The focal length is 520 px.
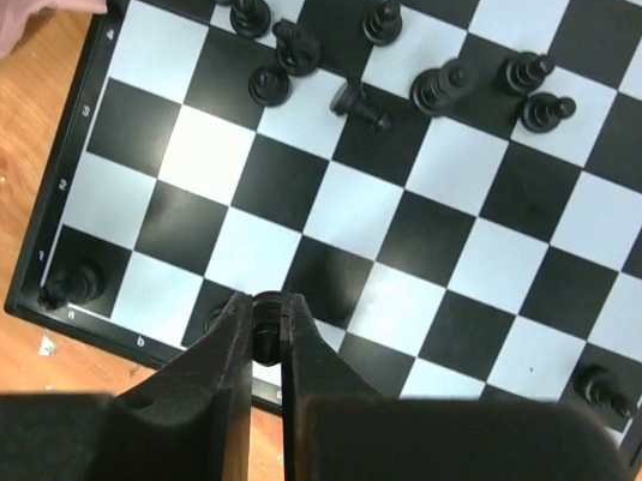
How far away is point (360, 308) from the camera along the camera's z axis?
0.708 feet

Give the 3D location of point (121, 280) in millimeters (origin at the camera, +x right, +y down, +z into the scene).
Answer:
(-84, 17, 212)

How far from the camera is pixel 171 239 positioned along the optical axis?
21.0 centimetres

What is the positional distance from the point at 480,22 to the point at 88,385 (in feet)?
0.759

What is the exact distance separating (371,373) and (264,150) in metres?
0.103

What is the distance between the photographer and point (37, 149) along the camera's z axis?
0.723ft

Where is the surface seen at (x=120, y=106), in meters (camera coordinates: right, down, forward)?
(-0.081, -0.054, 0.203)

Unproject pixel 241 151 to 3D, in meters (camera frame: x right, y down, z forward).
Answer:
(-0.032, -0.036, 0.206)

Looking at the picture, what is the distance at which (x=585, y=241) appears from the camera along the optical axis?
0.214 meters

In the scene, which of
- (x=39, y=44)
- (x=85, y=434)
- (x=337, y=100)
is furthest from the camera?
(x=39, y=44)

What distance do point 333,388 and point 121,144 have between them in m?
0.163

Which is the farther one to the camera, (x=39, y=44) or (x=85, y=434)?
(x=39, y=44)

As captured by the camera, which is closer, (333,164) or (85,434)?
(85,434)

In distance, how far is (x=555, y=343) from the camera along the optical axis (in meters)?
0.220

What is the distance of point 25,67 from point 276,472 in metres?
0.229

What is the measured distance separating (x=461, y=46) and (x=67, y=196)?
0.169 m

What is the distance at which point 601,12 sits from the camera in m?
0.202

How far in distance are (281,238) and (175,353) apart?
6.7 centimetres

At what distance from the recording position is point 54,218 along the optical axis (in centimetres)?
20.9

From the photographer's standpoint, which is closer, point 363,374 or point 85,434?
point 85,434

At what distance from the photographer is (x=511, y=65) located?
0.199 meters

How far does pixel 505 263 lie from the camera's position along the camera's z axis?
0.214 meters

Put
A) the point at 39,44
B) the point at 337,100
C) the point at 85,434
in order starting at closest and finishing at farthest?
the point at 85,434
the point at 337,100
the point at 39,44
